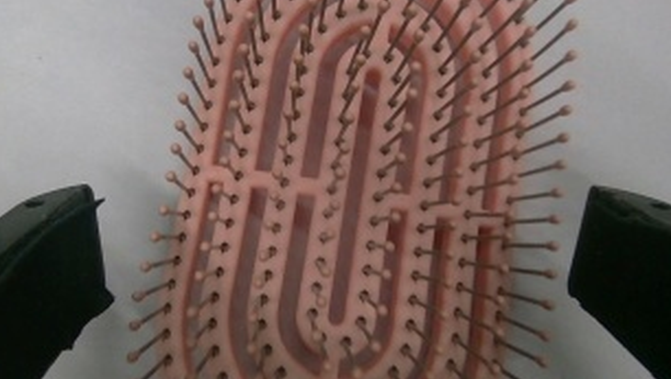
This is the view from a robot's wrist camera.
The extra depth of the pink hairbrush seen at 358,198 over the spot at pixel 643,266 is 25 millimeters.
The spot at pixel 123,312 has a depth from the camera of 101 millimeters.
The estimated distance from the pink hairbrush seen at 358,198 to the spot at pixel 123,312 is 57 millimeters.
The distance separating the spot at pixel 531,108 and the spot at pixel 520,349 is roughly 55 millimeters.
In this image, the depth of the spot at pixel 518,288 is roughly 110 millimeters.
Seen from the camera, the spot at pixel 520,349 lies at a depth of 108 millimeters.
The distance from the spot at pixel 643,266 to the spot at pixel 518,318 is 41 millimeters.
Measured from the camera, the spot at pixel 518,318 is 109 millimeters away.
